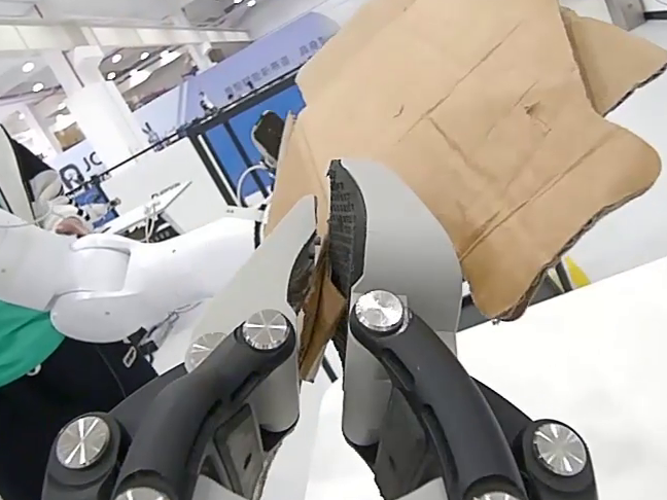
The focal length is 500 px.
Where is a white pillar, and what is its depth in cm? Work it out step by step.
Location: (95, 100)
Opposite edges: (71, 113), (118, 91)
Span in the image = √((118 - 71)² + (113 - 91)²) = 52 px
Real span ≈ 54.9 cm
Depth = focal length × real span / span in the image = 500 × 54.9 / 52 = 527.9 cm
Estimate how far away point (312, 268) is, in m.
0.118
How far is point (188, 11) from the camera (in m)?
6.185
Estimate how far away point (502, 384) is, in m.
0.550
